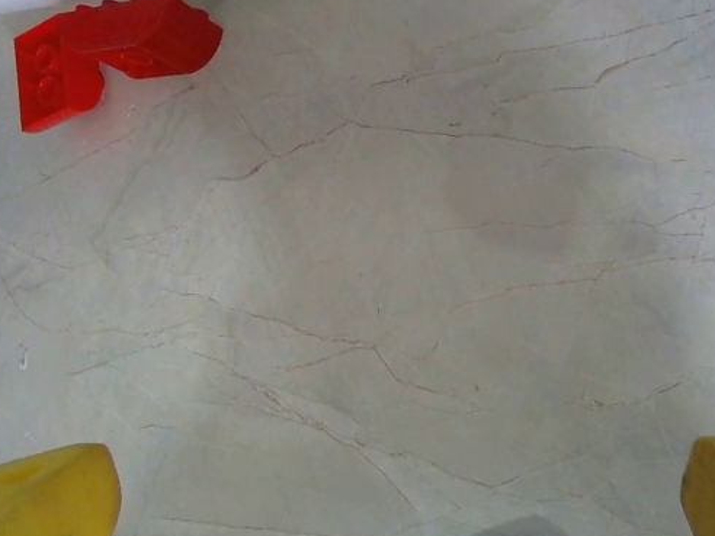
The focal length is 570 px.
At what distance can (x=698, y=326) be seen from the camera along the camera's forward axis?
0.164m

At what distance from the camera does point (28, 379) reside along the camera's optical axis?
28.9 centimetres

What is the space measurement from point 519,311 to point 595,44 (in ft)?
0.301

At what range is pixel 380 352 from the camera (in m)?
0.208

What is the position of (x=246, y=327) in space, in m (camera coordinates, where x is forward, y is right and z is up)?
(0.235, -0.045, -0.024)

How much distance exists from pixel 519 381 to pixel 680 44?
11.8 cm

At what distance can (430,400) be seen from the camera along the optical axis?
199 mm

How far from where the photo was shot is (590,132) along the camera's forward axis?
7.11 inches

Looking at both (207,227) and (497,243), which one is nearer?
(497,243)

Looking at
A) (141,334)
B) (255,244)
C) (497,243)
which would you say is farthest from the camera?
(141,334)

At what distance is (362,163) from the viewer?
8.53 inches

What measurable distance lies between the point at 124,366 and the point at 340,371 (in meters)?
0.110

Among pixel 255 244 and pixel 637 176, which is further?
pixel 255 244

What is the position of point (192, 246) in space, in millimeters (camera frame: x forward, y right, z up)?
(250, -71, 9)

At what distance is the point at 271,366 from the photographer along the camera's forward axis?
228 millimetres

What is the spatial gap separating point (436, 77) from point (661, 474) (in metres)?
0.151

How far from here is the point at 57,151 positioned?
0.959 ft

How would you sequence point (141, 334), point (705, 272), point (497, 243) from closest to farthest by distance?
point (705, 272), point (497, 243), point (141, 334)

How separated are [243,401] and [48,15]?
229mm

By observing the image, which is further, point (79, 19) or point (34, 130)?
point (34, 130)

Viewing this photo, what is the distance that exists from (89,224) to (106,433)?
0.321 ft

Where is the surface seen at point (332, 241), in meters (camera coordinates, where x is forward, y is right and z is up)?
(0.220, -0.010, 0.010)

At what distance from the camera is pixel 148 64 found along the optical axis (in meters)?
0.256
